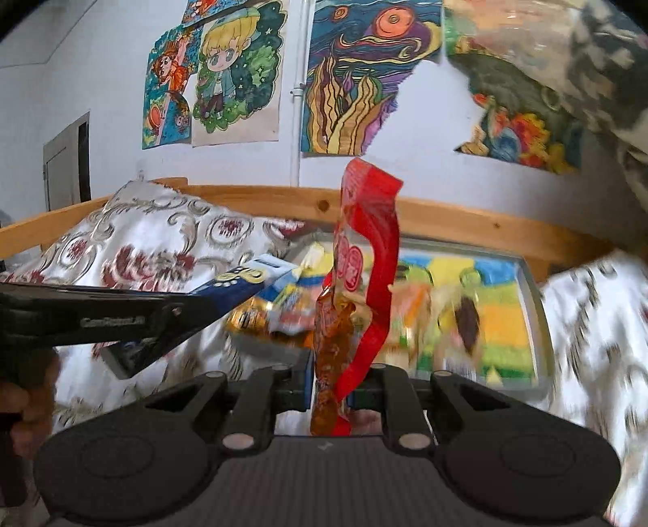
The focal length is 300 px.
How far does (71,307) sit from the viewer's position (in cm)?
15.0

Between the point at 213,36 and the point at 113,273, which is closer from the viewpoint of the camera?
the point at 113,273

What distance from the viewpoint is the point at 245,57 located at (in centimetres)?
51.6

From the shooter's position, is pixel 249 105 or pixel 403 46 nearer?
pixel 403 46

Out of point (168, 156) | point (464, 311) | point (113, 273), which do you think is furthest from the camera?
point (168, 156)

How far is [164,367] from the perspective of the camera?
297 mm

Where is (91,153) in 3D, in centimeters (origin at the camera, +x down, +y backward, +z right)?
(-52.6, -86.0, -96.4)

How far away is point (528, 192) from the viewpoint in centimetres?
41.4

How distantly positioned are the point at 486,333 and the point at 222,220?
402 millimetres

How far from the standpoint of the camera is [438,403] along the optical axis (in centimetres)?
7.9

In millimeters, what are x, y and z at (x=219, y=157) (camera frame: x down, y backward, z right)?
(-290, -628, -252)

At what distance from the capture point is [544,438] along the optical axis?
0.147 ft

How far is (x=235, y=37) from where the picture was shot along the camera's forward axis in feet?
1.646

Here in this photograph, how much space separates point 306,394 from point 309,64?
60.1 centimetres

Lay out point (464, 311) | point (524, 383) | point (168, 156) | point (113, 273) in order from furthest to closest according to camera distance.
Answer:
1. point (168, 156)
2. point (113, 273)
3. point (464, 311)
4. point (524, 383)

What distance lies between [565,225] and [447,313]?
33.1 centimetres

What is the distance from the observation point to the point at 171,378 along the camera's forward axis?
285 millimetres

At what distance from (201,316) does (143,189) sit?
0.377m

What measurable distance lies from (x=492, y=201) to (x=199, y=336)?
49.4cm

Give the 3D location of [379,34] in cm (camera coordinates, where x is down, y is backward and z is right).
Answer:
(-45.5, -40.8, 9.6)

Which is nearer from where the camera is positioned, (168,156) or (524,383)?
(524,383)

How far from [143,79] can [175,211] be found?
0.656 m

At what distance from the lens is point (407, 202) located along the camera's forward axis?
0.444m
